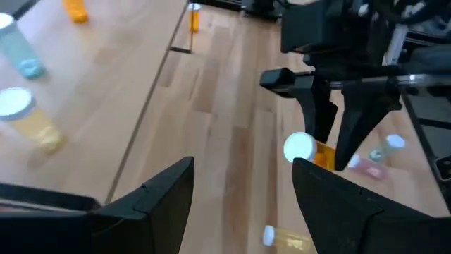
1. How much should the hand move up or down, in its own frame, to line up with the yellow bottle at (279, 237)? Round it.
Down: 21 cm
2. I need to line up with the yellow bottle at (279, 237). How far sideways? Round it.
Right: 7 cm
3. How far in front of the end effector tip, along its axis, is the yellow bottle at (279, 237)? Round it.
17 cm
